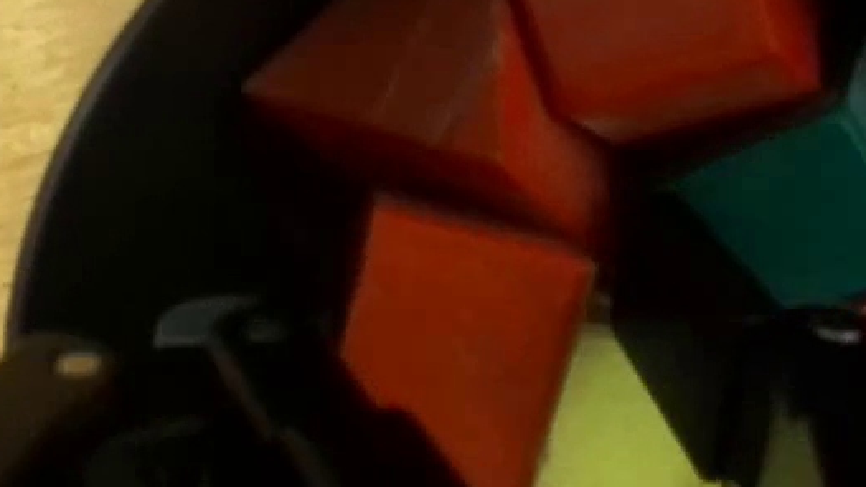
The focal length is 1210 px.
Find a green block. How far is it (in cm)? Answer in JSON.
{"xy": [828, 207], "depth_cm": 15.0}
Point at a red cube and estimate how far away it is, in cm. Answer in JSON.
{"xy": [673, 0], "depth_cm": 14.3}
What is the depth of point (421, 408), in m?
0.148
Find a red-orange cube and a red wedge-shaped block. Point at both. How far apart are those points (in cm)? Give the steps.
Red-orange cube: pixel (474, 322), depth ~ 14.7 cm
Red wedge-shaped block: pixel (424, 40), depth ~ 15.0 cm
Gap in the image plane ~ 3.5 cm
Depth gap = 15.0 - 14.7 = 0.3 cm
Distance = sqrt(gap in the image plane**2 + depth gap**2) = sqrt(3.5**2 + 0.3**2) = 3.5 cm
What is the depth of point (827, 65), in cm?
15.3
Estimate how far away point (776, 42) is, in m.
0.140
